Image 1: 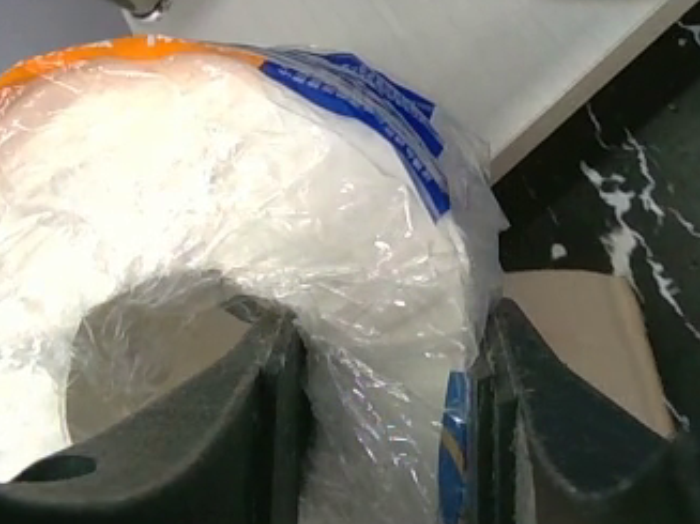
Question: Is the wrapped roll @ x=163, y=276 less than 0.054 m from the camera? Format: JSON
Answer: {"answer": false}

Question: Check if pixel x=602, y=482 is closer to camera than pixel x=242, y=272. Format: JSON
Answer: {"answer": true}

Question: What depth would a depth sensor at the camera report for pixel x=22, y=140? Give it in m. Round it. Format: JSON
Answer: {"answer_m": 0.13}

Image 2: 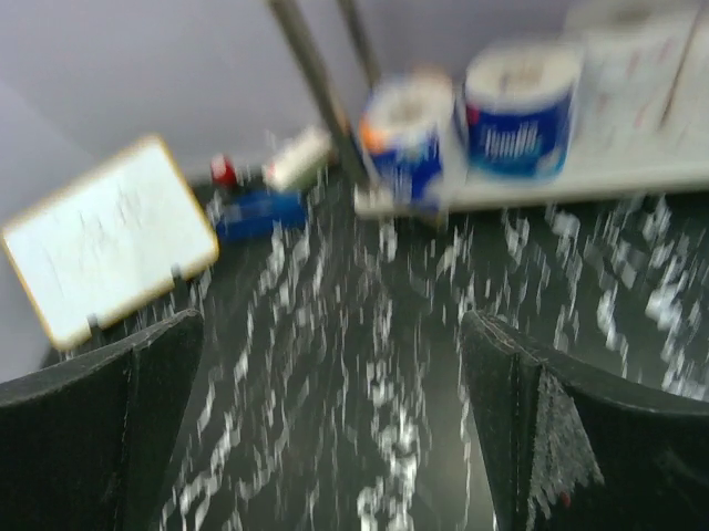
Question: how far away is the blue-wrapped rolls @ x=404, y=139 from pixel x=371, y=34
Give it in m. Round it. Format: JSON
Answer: {"answer_m": 0.23}

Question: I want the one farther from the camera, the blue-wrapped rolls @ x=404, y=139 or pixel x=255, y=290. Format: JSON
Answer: {"answer": "pixel x=255, y=290"}

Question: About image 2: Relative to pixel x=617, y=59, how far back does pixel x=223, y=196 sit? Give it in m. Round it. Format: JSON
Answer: {"answer_m": 0.33}

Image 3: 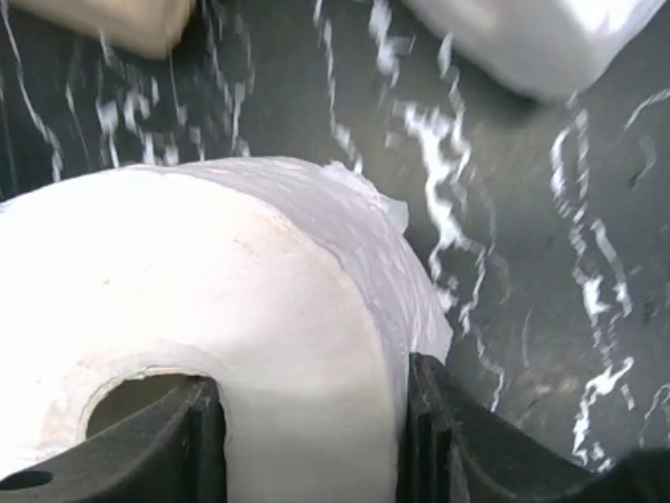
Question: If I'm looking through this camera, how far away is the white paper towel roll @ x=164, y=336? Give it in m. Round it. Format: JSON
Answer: {"answer_m": 0.12}

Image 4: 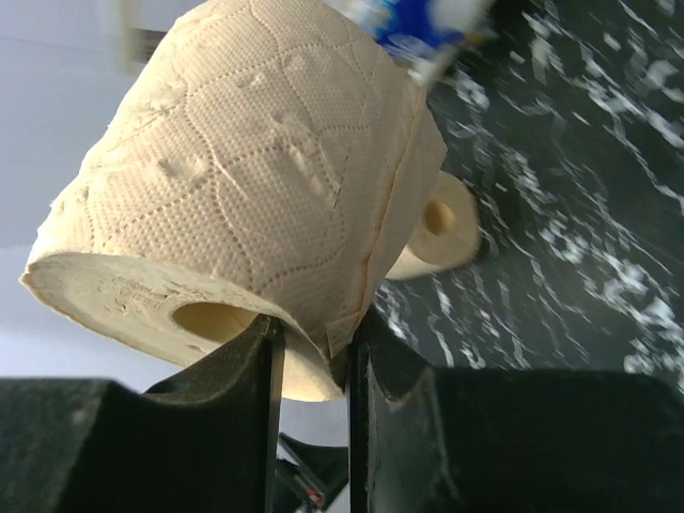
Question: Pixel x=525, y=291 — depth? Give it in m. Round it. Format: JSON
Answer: {"answer_m": 0.43}

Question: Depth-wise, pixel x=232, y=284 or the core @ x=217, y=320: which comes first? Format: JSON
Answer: {"answer": "pixel x=232, y=284"}

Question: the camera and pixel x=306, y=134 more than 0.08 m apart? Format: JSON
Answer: {"answer": true}

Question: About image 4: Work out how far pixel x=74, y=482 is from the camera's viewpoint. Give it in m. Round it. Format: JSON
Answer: {"answer_m": 0.03}

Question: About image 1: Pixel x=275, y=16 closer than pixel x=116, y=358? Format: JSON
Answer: {"answer": false}

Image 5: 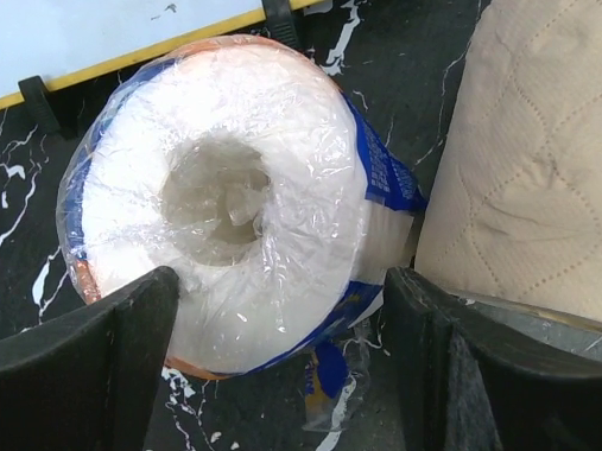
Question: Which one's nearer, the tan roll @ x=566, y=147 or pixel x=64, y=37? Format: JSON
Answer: {"answer": "tan roll @ x=566, y=147"}

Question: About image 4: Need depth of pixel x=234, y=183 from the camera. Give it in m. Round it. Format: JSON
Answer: {"answer_m": 0.09}

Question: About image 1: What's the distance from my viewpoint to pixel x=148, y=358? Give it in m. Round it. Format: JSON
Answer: {"answer_m": 0.13}

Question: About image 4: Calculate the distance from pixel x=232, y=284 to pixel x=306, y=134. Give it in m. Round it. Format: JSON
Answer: {"answer_m": 0.04}

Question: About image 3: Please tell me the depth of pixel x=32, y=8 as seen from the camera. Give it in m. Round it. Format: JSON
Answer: {"answer_m": 0.29}

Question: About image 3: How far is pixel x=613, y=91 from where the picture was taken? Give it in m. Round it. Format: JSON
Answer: {"answer_m": 0.27}

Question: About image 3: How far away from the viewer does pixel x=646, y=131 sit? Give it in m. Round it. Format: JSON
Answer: {"answer_m": 0.27}

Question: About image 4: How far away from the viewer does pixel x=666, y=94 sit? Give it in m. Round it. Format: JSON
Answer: {"answer_m": 0.30}

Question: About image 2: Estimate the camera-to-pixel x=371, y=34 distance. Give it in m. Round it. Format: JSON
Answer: {"answer_m": 0.56}

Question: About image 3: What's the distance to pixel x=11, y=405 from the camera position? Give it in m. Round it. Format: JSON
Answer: {"answer_m": 0.13}

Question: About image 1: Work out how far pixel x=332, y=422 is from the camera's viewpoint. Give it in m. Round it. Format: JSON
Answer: {"answer_m": 0.13}

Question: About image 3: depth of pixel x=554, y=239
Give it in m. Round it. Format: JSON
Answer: {"answer_m": 0.27}

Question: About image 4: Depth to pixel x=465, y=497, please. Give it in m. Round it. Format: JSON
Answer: {"answer_m": 0.04}

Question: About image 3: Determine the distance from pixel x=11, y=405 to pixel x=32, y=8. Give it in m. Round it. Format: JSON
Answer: {"answer_m": 0.22}

